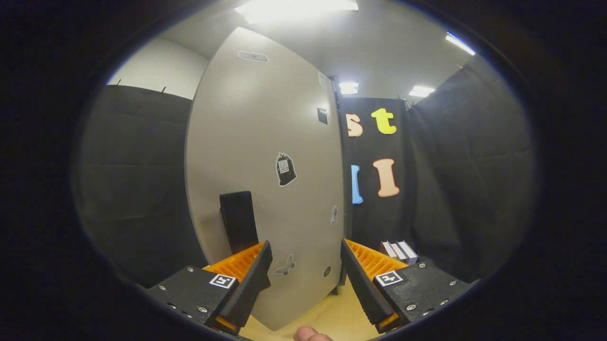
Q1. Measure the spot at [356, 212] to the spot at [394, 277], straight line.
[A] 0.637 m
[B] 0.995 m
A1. B

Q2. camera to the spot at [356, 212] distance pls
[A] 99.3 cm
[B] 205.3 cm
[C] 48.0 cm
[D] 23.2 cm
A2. A

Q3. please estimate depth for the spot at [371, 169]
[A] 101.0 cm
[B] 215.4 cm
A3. A

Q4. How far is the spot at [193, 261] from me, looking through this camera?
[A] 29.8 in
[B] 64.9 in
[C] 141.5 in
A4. A

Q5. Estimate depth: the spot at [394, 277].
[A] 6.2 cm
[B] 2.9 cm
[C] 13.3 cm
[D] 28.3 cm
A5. A

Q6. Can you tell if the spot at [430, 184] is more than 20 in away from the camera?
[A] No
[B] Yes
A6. B

